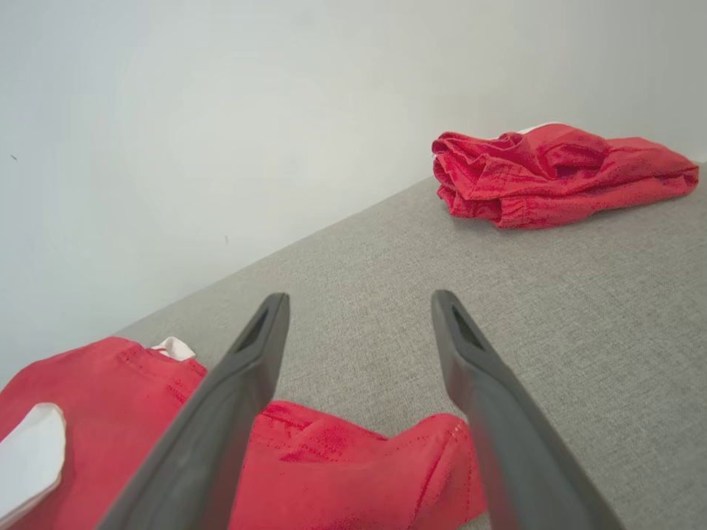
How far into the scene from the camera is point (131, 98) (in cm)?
52.6

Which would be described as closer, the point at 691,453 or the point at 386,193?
the point at 691,453

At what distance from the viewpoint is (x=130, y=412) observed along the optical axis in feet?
0.740

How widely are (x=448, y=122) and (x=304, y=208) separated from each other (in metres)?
0.265

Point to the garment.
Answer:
(343, 470)

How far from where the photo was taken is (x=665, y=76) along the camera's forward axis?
1.890ft

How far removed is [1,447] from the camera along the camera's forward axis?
0.695 feet

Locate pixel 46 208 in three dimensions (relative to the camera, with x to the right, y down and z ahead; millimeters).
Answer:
(-468, -86, 573)

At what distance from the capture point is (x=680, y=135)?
617 millimetres

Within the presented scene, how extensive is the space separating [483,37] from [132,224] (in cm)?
60.3

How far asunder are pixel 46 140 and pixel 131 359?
450mm

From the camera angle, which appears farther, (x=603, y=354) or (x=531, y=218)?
(x=531, y=218)

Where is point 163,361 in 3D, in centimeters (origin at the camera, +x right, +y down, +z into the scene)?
(-14.0, 7.2, 26.9)

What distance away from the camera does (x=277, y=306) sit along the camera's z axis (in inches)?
4.10

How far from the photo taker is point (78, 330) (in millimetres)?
661

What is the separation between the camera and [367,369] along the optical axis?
22.2 cm

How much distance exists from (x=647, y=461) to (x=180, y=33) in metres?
0.633

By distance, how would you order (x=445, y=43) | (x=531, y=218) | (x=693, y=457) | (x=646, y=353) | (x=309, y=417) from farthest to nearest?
1. (x=445, y=43)
2. (x=531, y=218)
3. (x=309, y=417)
4. (x=646, y=353)
5. (x=693, y=457)
